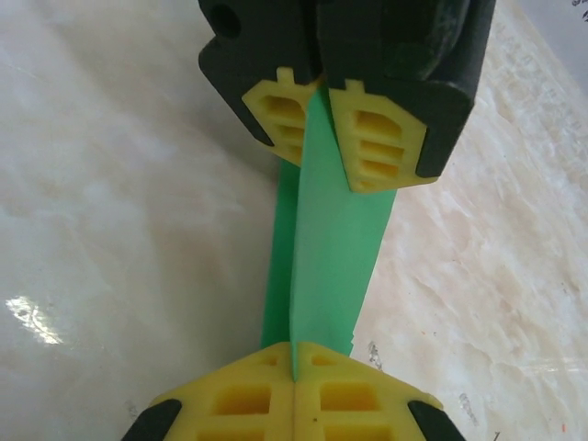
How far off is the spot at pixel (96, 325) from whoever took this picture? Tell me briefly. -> Looks like 9.6 cm.
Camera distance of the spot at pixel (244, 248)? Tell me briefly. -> The spot at pixel (244, 248) sits about 12.8 cm away.
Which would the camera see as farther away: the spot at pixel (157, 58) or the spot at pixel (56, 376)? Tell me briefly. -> The spot at pixel (157, 58).
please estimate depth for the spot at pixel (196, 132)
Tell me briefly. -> The spot at pixel (196, 132) sits about 13.4 cm away.
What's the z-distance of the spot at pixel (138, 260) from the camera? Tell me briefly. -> 10.8 cm or so.
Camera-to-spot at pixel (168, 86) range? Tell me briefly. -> Somewhere near 13.5 cm.
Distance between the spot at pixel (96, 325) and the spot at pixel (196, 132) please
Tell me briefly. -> About 7.4 cm, straight-line.
